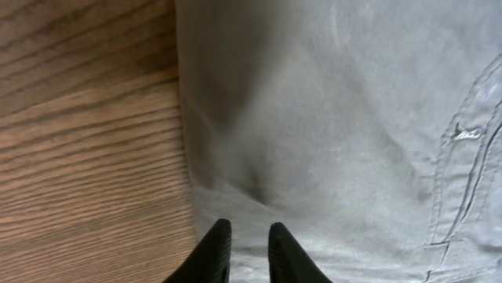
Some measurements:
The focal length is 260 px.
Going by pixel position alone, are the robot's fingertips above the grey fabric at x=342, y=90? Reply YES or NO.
NO
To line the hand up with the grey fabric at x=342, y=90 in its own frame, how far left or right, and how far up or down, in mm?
48 mm right, 38 mm up
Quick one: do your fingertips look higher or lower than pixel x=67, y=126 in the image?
lower
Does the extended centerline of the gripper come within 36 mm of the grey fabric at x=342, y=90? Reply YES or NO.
NO
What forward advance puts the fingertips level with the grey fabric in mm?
61 mm
